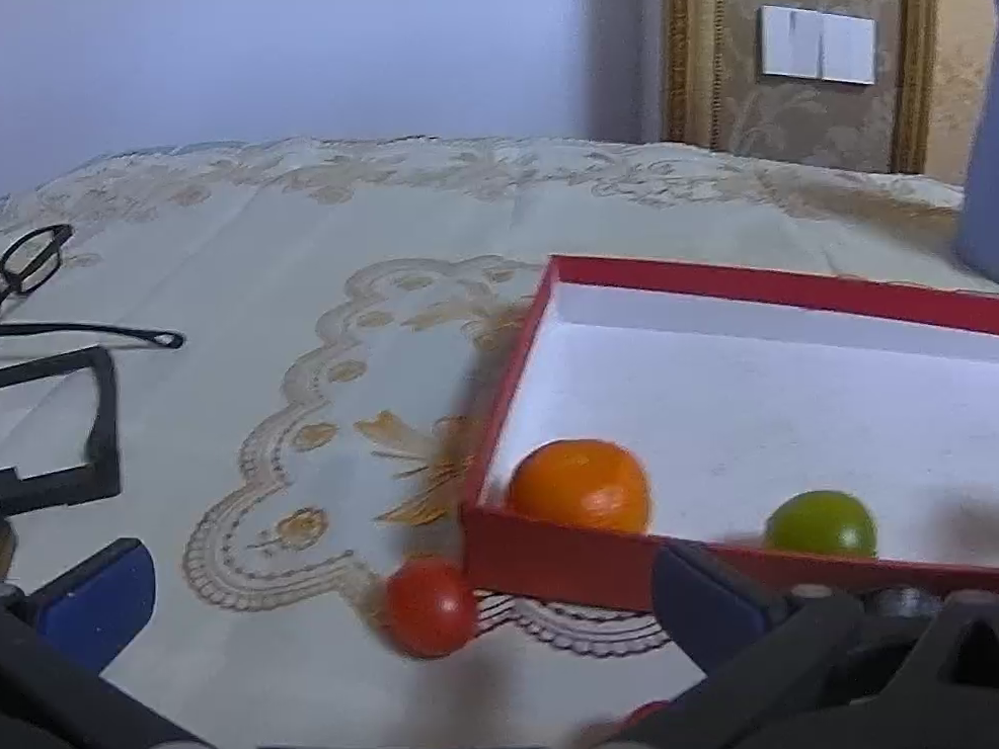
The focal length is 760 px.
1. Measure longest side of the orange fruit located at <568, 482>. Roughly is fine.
4 cm
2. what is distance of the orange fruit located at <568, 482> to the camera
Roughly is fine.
21 cm
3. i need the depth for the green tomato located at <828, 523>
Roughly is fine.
19 cm
